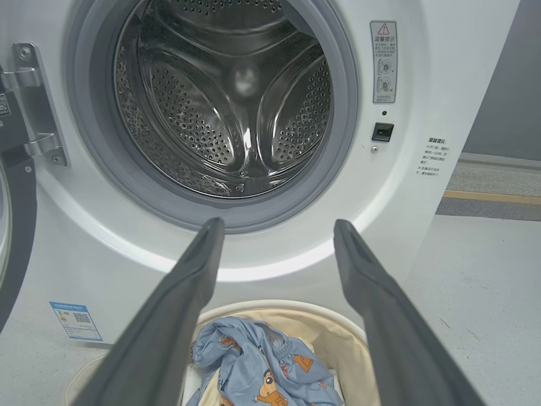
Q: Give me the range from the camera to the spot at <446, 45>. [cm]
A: 25.9
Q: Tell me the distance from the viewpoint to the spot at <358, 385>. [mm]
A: 400
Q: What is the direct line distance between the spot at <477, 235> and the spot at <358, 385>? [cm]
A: 91.8
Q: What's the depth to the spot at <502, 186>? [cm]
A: 112.0
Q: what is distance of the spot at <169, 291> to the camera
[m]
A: 0.072
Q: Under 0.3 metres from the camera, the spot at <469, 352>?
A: no
